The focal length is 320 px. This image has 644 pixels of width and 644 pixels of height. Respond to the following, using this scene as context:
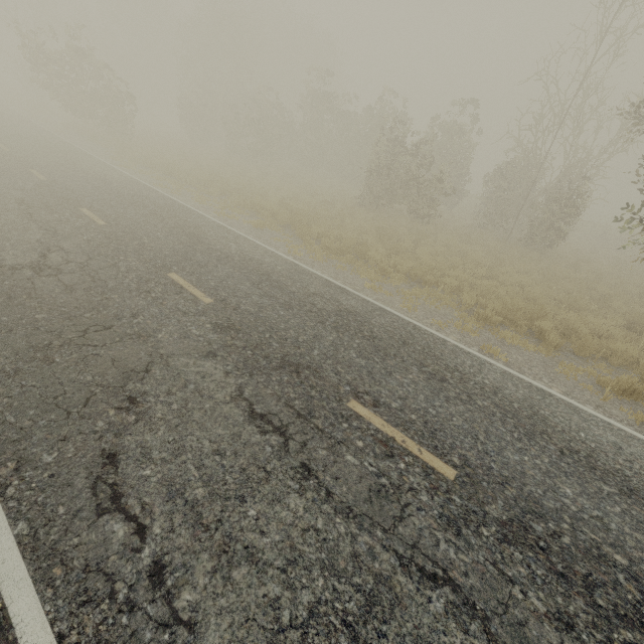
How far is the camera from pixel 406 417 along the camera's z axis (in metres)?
4.74

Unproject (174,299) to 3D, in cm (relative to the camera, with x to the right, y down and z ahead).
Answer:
(-286, -44, 625)

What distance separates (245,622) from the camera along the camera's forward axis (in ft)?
8.32

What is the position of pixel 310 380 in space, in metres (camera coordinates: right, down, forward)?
(-0.18, 0.91, 5.00)

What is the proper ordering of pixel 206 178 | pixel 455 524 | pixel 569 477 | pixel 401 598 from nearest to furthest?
pixel 401 598, pixel 455 524, pixel 569 477, pixel 206 178

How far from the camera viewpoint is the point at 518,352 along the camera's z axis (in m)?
7.80

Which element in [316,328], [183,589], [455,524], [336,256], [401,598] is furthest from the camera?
[336,256]

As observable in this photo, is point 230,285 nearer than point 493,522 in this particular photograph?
No

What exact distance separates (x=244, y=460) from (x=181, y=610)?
1.35 meters

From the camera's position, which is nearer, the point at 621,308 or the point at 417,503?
the point at 417,503

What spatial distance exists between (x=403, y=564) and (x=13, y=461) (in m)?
4.00

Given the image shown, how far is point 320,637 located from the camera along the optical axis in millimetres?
2537

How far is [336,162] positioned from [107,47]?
3315cm

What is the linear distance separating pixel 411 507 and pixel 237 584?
74.7 inches

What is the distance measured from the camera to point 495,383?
6.07 metres

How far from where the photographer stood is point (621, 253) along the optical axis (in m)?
23.5

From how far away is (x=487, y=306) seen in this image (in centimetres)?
986

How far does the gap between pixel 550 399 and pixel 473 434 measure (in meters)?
2.45

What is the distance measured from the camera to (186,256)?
26.6ft

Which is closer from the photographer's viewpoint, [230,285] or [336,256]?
[230,285]

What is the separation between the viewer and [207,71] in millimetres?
30703

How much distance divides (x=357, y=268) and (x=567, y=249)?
1783 cm
